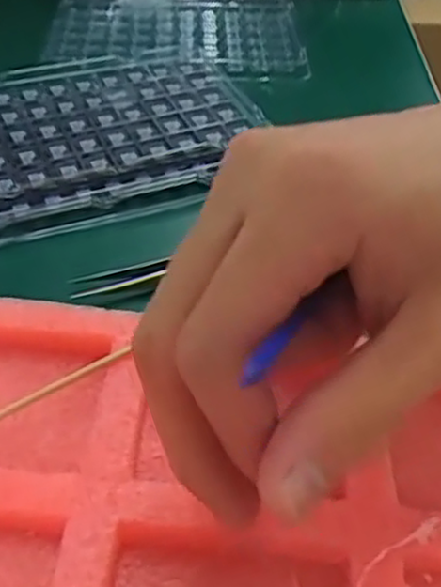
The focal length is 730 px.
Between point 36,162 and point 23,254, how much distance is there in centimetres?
5.0

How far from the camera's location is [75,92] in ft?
1.32

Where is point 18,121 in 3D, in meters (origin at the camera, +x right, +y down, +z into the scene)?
(-0.105, -0.089, 0.381)

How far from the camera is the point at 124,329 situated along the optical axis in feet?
0.83

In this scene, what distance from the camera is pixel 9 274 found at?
33.9 centimetres

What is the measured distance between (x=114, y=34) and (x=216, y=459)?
1.284 ft

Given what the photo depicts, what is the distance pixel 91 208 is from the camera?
0.34 metres

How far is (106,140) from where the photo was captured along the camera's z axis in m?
0.37

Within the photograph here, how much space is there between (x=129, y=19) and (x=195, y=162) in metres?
0.21

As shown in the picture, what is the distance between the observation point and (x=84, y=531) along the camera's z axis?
19.9 cm

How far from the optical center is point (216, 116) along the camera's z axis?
1.277 feet

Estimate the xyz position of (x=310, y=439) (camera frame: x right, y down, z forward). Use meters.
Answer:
(0.020, 0.032, 0.159)

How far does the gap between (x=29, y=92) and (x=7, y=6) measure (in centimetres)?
17.6

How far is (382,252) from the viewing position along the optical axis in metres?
0.16

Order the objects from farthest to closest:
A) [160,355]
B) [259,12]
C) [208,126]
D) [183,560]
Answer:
[259,12] → [208,126] → [183,560] → [160,355]

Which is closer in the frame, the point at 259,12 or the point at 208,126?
the point at 208,126

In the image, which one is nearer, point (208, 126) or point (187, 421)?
point (187, 421)

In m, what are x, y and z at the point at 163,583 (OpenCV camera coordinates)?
(-0.016, 0.080, 0.200)

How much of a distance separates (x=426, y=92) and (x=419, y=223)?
0.34m

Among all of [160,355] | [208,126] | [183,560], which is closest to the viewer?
[160,355]

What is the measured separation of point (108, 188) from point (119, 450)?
160 millimetres

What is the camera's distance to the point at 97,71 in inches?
16.53

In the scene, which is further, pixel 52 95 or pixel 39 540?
pixel 52 95
